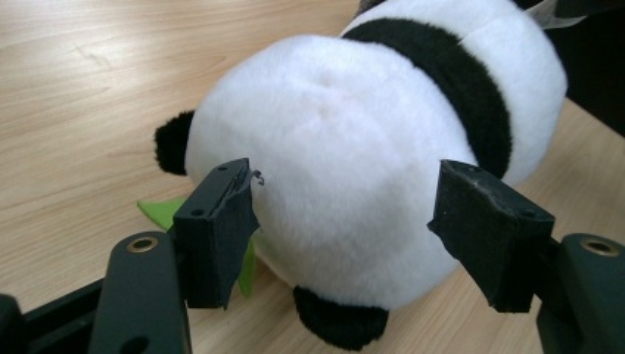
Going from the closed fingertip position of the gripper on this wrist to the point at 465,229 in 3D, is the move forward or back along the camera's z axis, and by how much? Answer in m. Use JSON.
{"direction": "back", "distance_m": 0.026}

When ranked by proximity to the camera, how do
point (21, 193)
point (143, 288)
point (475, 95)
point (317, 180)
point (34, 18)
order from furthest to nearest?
point (34, 18), point (21, 193), point (475, 95), point (317, 180), point (143, 288)

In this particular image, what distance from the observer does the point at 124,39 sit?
261mm

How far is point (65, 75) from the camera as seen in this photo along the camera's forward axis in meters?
0.223

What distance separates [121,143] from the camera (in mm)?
204

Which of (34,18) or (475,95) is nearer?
(475,95)

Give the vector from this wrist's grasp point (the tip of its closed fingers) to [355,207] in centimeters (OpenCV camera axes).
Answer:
(0.7, 1.0, 1.4)

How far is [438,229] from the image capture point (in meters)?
0.100

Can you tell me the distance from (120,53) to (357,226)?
23.9 cm

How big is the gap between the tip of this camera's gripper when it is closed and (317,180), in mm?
15

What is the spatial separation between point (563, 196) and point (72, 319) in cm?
37.9

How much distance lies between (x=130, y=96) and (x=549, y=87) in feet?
0.859

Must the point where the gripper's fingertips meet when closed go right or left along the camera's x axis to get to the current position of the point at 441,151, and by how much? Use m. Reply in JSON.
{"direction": "right", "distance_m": 0.045}

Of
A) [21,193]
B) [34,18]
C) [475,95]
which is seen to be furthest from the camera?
[34,18]

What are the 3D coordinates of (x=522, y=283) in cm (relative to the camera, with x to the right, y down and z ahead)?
(4.7, 2.4, 7.0)

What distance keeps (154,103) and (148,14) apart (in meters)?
0.118

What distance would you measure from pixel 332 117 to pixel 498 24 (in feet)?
0.348

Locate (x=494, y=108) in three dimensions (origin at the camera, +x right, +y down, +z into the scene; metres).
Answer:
(0.087, -0.033, 0.151)

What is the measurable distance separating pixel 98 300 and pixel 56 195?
0.486 ft

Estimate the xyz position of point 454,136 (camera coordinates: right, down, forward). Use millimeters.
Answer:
(63, -18, 141)

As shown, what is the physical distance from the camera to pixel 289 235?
13.0 cm

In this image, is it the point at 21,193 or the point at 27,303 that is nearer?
the point at 27,303

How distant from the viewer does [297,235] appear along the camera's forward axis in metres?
0.129

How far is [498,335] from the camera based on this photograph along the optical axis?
0.657 feet

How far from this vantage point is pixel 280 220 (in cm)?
13.0

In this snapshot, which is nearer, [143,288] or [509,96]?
[143,288]

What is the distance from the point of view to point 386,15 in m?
0.169
